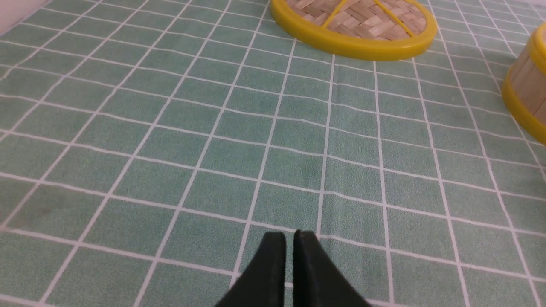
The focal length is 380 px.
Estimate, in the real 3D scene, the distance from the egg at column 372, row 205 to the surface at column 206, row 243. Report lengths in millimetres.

can't see any egg

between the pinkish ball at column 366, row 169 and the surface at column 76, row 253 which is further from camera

not in view

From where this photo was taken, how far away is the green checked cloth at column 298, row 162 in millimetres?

310mm

